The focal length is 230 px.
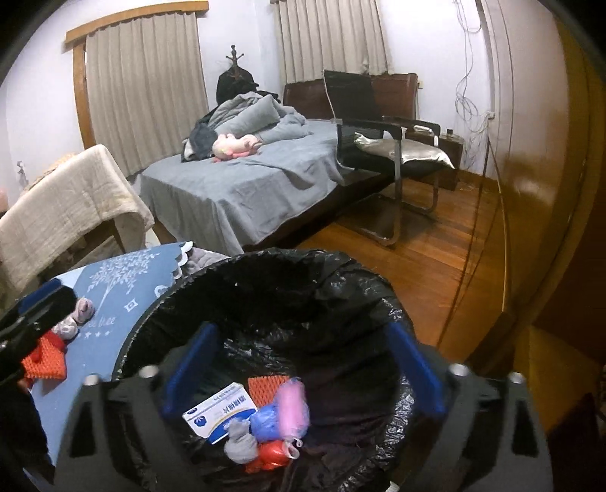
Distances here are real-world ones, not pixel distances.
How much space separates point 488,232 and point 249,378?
598 millimetres

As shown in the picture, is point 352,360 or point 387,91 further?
point 387,91

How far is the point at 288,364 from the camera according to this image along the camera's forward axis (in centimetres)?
34.6

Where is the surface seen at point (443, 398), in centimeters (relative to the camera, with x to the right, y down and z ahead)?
(4.9, 5.0, 6.0)

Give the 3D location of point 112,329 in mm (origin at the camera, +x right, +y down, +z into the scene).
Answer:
(-300, 111, 261)

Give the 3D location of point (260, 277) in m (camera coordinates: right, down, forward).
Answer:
(-0.063, 0.028, 0.335)

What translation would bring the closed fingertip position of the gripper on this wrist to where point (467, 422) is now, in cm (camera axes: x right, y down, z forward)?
(4.9, 1.3, -8.6)

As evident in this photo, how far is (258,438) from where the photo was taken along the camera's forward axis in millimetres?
252

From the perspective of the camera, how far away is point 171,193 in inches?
46.29

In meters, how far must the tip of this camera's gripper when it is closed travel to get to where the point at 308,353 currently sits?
0.218

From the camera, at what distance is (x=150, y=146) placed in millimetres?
2010

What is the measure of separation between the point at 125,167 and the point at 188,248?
8.036ft

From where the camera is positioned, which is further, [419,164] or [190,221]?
[190,221]

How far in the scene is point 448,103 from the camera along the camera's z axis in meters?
1.505

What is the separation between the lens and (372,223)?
4.427 feet

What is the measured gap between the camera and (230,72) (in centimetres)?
222.6

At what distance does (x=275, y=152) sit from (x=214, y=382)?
3.721 feet

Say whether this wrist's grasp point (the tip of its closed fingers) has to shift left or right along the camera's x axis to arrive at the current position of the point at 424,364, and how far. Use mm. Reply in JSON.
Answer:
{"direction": "right", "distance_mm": 48}

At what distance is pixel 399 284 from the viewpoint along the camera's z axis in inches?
37.79

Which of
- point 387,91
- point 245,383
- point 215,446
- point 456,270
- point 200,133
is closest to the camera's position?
point 215,446

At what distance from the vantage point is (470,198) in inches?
63.07

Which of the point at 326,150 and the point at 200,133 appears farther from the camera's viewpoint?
the point at 200,133

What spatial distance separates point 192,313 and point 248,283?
97mm

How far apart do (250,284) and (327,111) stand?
2.755 meters

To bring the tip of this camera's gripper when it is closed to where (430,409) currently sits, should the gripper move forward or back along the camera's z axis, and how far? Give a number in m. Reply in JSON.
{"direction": "back", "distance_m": 0.068}

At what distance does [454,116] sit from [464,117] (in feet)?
0.362

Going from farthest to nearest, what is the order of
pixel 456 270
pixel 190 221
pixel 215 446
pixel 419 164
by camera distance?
1. pixel 190 221
2. pixel 456 270
3. pixel 419 164
4. pixel 215 446
